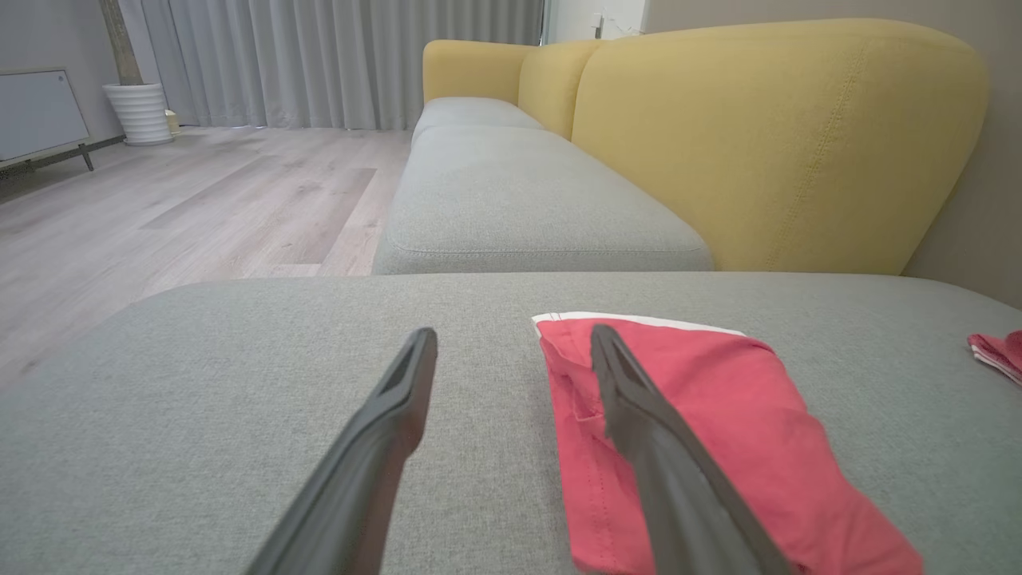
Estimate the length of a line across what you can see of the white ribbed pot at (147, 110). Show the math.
Physical size ≈ 28.1 cm
Edges: (118, 117), (164, 107)
Size in the image = √((164 − 118)² + (117 − 107)²) = 47 px
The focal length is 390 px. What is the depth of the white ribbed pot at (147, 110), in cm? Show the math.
Distance from the camera = focal length × physical size ÷ size in the image = 390 × 28.1 ÷ 47 = 233.2 cm
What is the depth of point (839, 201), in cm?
55.7
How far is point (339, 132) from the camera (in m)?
3.145
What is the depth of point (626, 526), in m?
0.158
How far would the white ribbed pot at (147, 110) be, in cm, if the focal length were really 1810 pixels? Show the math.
Distance from the camera = focal length × physical size ÷ size in the image = 1810 × 28.1 ÷ 47 = 1082.1 cm
